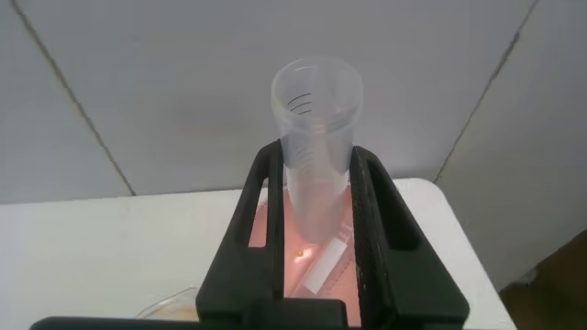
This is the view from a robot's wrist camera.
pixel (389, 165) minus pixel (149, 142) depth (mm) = 70
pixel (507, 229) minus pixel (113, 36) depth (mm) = 316
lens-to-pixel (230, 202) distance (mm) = 357
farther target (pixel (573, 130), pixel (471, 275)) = pixel (573, 130)
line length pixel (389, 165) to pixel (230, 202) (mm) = 202
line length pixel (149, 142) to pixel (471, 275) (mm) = 357
